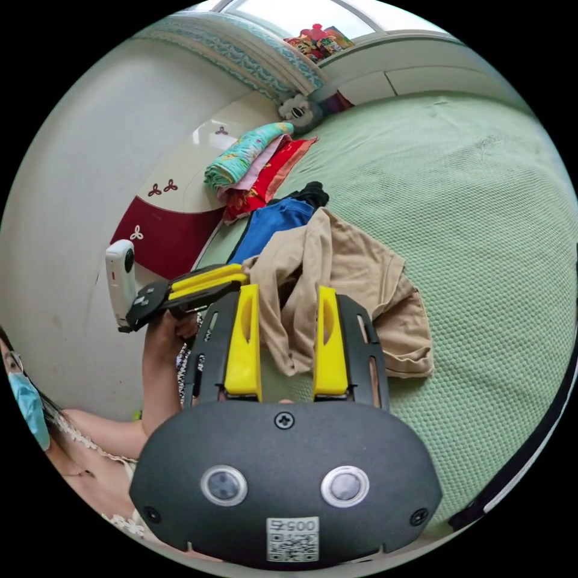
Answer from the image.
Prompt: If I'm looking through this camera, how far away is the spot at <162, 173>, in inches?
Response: 29.9in.

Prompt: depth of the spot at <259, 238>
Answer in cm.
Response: 44.2cm.

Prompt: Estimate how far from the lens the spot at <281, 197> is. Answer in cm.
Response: 70.5cm.

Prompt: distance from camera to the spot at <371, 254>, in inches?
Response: 11.1in.

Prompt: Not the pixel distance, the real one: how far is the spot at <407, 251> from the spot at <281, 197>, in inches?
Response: 25.0in.

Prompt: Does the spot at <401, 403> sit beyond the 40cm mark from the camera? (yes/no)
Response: No.

